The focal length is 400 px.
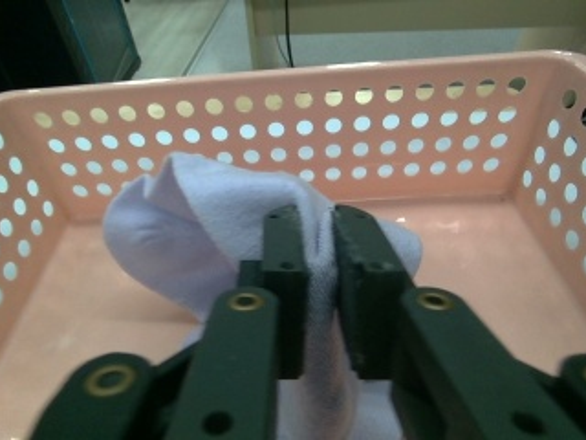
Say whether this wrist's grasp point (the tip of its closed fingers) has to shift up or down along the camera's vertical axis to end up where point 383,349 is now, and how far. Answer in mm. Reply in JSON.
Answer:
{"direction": "down", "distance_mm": 19}

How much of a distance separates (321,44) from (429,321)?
1.738m

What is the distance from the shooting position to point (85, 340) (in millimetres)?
188

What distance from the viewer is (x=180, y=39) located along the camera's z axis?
2324 millimetres

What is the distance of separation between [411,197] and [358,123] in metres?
0.058

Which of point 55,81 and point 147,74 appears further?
point 147,74

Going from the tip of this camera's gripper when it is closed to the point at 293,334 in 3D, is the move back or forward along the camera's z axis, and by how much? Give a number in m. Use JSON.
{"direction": "back", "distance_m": 0.032}

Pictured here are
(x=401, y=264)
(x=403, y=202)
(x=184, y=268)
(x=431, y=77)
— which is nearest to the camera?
(x=401, y=264)

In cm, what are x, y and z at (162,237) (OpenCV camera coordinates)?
(-4.9, 0.7, 14.8)

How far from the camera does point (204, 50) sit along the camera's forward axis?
85.31 inches

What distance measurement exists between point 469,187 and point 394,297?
6.85 inches

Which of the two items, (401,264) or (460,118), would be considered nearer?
(401,264)

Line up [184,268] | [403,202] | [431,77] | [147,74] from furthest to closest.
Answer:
[147,74] → [403,202] → [431,77] → [184,268]

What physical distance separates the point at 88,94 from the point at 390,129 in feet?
0.504

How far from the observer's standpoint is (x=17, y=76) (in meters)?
1.211

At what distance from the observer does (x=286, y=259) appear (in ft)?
0.266

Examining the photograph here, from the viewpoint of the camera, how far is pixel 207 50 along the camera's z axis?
2163 millimetres

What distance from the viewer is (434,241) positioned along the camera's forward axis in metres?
0.215

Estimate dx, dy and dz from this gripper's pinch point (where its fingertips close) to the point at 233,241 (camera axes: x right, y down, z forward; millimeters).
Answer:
(-24, 0, 3)

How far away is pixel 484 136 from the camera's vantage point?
20.9 centimetres

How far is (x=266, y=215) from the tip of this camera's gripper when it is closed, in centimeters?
1.8

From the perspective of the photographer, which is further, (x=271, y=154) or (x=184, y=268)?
(x=271, y=154)

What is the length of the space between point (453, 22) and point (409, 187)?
4.408 feet

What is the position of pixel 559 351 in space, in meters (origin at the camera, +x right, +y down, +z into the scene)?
(0.110, 0.054, 0.166)

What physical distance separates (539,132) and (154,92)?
0.194m

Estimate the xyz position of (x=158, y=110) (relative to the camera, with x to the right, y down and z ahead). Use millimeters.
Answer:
(-68, -55, 201)

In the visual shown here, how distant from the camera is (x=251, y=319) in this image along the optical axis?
6.6 cm
